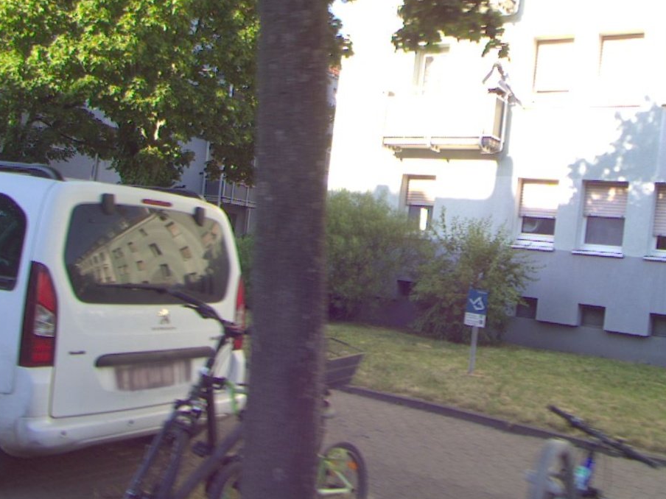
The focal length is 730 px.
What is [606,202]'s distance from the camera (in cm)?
1347

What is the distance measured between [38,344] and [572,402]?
5680 mm

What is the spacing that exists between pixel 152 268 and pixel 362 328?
9152 millimetres

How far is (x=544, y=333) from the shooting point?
13898 mm

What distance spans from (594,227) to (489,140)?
2.68 meters

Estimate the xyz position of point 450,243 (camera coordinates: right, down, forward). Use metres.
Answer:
(2.51, -0.12, 15.23)

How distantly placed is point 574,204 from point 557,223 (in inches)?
18.7

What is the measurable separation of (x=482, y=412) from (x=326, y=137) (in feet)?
16.6

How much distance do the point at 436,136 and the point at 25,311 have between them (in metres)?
11.7

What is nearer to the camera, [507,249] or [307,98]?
[307,98]

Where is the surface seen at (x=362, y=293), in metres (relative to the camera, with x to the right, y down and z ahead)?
(0.54, 0.76, 13.05)

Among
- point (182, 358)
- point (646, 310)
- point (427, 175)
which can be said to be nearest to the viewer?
point (182, 358)

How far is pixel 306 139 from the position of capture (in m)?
2.99

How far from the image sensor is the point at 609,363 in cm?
1195

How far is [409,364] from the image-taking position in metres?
9.40

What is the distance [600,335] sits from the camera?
13190mm

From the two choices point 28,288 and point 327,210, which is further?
point 28,288

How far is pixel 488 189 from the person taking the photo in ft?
48.5

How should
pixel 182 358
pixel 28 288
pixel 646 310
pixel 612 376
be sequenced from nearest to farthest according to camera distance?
pixel 28 288 → pixel 182 358 → pixel 612 376 → pixel 646 310

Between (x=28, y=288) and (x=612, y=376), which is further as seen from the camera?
(x=612, y=376)

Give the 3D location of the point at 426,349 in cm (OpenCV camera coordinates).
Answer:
(149, 151, 1133)

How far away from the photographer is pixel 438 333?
12.7 meters

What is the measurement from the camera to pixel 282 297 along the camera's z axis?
114 inches
